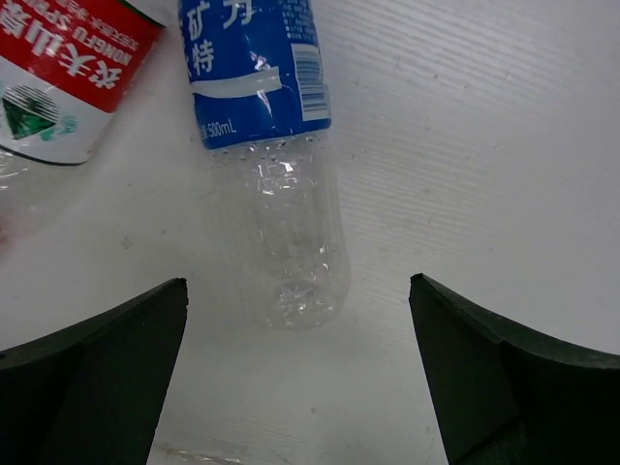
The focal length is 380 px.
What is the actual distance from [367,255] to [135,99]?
16.9 cm

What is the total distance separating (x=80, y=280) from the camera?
0.258 metres

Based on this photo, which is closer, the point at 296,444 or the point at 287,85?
the point at 287,85

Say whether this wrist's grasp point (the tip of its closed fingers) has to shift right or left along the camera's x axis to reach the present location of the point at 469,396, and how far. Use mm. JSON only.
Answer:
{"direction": "right", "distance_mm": 44}

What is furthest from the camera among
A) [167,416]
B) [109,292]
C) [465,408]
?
[167,416]

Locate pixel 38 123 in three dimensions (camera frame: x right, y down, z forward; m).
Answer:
(-0.127, -0.052, 0.176)

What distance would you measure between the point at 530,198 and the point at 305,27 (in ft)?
0.550

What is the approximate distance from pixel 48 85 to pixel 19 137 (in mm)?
29

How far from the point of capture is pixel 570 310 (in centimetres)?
25.7

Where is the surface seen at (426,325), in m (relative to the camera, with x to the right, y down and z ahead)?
(0.038, 0.030, 0.126)

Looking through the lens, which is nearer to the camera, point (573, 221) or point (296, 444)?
point (573, 221)

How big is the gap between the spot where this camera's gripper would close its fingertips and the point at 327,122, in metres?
0.082

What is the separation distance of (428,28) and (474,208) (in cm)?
10.8

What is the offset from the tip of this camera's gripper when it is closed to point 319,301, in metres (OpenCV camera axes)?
(0.010, 0.025, 0.109)

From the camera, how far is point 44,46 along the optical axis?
0.526 feet

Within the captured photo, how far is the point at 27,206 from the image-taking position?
0.243m

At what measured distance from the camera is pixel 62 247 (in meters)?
0.251

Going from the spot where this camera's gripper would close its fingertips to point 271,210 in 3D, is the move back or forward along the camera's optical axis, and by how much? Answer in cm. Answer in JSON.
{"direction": "forward", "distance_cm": 9.1}

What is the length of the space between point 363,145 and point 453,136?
5.3 centimetres

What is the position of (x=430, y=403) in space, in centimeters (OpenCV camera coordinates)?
(8.8, 12.4, 28.1)

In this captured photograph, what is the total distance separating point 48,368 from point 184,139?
17.9 centimetres

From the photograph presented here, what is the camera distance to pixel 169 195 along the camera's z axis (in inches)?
9.40

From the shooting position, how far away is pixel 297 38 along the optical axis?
164 millimetres

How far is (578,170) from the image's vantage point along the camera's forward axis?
0.751 feet

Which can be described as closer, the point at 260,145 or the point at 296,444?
the point at 260,145

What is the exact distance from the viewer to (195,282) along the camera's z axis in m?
0.256

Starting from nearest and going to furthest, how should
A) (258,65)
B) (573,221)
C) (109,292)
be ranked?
1. (258,65)
2. (573,221)
3. (109,292)
